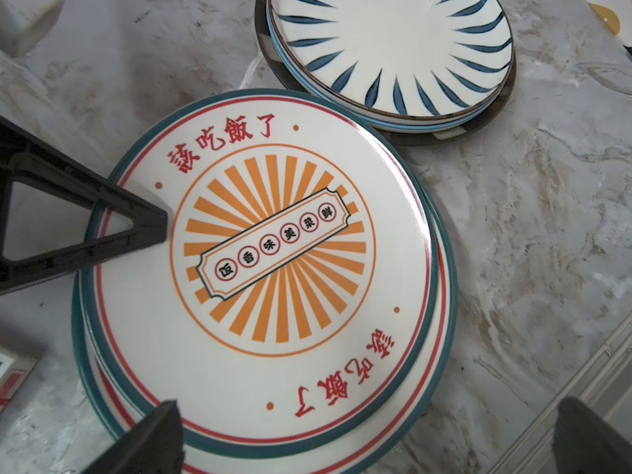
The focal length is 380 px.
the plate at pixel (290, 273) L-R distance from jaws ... 4.3cm to the left.
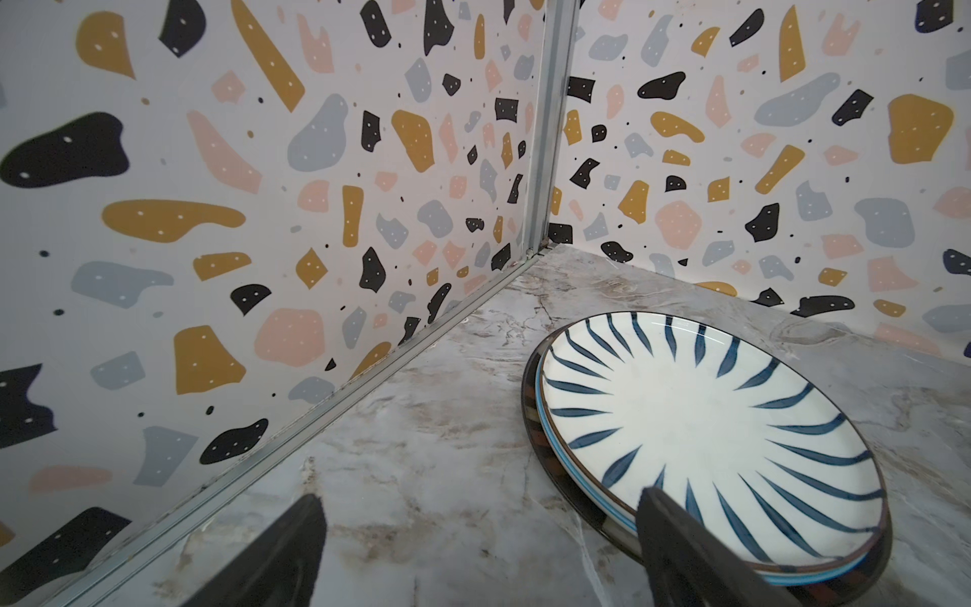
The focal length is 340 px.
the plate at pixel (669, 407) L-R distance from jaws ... 14.0cm to the right.
